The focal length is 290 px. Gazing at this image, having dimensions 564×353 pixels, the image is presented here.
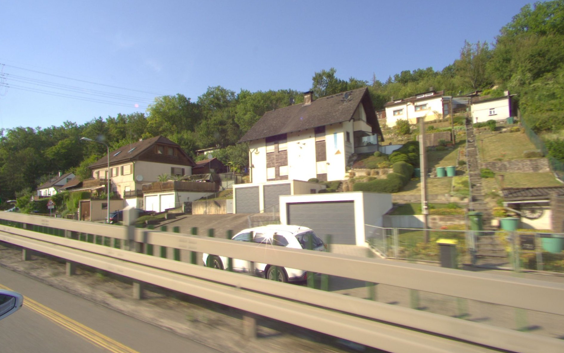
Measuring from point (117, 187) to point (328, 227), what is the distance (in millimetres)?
35739

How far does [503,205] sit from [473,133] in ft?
93.2

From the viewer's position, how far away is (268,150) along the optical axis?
3410cm

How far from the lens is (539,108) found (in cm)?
3492

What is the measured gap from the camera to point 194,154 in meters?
65.1

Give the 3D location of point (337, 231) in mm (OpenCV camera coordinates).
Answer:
(2911, 2762, 15348)

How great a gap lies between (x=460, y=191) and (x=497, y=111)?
1194 inches

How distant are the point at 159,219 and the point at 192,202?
3.86 m

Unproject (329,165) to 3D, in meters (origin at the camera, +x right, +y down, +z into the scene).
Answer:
(4.83, -1.04, 29.55)

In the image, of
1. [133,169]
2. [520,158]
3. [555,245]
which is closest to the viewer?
[555,245]

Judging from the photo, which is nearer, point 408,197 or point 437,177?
point 408,197

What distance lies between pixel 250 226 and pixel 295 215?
271 cm

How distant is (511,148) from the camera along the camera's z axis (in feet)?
100

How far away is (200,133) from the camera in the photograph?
7482 cm

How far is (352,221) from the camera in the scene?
15.0 m

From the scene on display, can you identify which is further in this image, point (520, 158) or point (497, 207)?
point (520, 158)

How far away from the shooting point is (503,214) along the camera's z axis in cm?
1440

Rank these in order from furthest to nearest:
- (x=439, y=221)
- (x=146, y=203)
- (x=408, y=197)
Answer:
(x=146, y=203)
(x=408, y=197)
(x=439, y=221)

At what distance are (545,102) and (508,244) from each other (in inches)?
1440

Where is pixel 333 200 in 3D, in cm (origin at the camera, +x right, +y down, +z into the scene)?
(272, 122, 1542)

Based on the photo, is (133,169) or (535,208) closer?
(535,208)

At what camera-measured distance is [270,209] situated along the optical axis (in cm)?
2301

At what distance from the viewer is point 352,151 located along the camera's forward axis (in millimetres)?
30559
